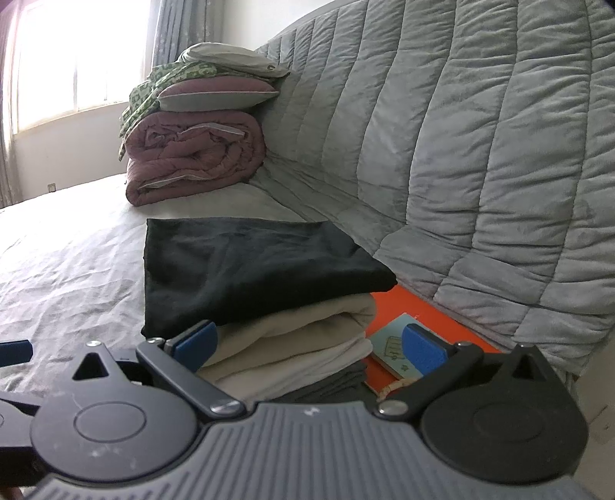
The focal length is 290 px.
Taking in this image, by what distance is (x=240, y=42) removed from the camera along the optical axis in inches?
59.99

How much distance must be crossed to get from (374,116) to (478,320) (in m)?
0.435

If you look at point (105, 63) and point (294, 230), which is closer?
point (294, 230)

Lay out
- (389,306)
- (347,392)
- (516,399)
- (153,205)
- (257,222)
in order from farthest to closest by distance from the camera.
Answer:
(153,205), (389,306), (257,222), (347,392), (516,399)

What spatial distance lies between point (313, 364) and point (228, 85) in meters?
0.941

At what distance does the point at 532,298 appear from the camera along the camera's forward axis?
0.921 feet

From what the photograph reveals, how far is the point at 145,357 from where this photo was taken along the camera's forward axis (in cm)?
7.4

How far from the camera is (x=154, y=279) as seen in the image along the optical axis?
0.231 m

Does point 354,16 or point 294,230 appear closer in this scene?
point 294,230

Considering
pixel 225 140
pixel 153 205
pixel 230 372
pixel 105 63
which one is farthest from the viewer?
pixel 105 63

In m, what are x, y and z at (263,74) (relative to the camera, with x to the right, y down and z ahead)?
(-0.167, -0.671, 0.891)

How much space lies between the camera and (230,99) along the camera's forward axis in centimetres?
85.5

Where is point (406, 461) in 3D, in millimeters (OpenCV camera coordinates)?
(17, 37, 39)

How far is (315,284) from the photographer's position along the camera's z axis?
233 mm

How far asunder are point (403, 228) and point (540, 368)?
1.493 ft

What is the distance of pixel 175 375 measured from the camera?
67 millimetres

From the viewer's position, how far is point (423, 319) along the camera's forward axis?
1.214ft

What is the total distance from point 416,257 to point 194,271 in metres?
0.334

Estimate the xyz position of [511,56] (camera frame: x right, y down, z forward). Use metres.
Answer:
(0.318, -0.313, 0.276)

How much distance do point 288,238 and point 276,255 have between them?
0.180ft

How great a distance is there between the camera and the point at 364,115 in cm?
54.9

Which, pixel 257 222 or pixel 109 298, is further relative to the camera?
pixel 109 298

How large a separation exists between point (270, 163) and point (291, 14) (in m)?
0.768
